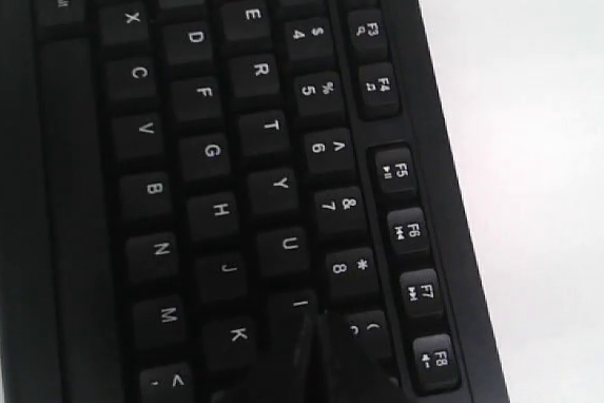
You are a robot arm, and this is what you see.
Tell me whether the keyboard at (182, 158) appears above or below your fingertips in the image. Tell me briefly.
In the image, the keyboard at (182, 158) is above the fingertips.
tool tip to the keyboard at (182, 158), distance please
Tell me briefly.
The keyboard at (182, 158) lies roughly 7.7 cm from the fingertips.
